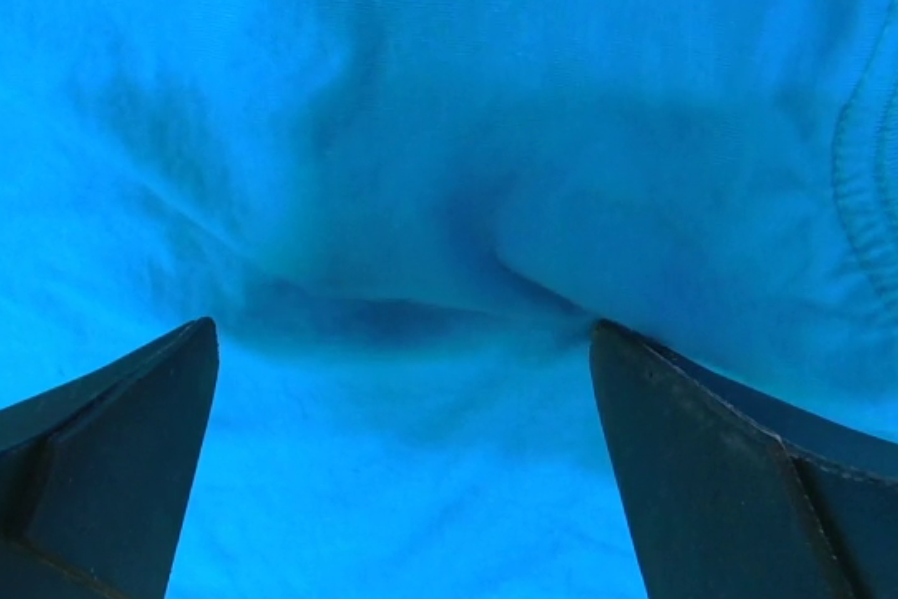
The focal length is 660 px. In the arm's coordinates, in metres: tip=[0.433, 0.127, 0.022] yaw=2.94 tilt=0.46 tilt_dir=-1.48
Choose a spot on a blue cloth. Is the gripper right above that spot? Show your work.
Blue cloth: at (415, 113)
Spot straight below the gripper: (407, 318)
Gap right in the image ≈ 0.002 m
Gap up in the image ≈ 0.049 m
Image right, in the arm's axes = (cos(yaw), sin(yaw)) = (cos(2.94), sin(2.94)) = (-0.980, 0.200)
Image up, in the arm's axes = (-sin(yaw), cos(yaw)) = (-0.200, -0.980)
Move = gap right × image right + gap up × image up = 0.002 × (-0.980, 0.200) + 0.049 × (-0.200, -0.980) = (-0.012, -0.048) m
Target = tip + move = (0.433, 0.127) + (-0.012, -0.048) = (0.421, 0.079) m
Length of the move = √((-0.012)² + (-0.048)²) = 0.049 m
Lined up (within 0.02 m)? 0.049 ≥ 0.02, so no
